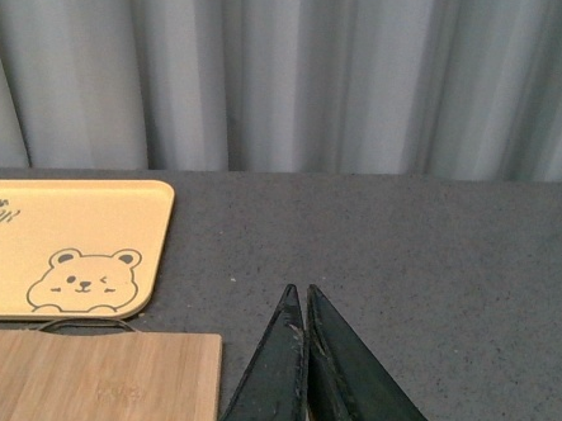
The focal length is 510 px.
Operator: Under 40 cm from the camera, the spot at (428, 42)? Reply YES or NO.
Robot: NO.
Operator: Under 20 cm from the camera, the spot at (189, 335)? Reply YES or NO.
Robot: NO.
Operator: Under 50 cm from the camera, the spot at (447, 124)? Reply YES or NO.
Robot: NO.
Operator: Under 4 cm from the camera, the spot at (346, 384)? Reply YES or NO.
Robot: NO.
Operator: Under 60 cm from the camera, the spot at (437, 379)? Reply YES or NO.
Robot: YES.
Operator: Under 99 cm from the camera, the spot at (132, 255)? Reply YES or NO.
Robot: YES.
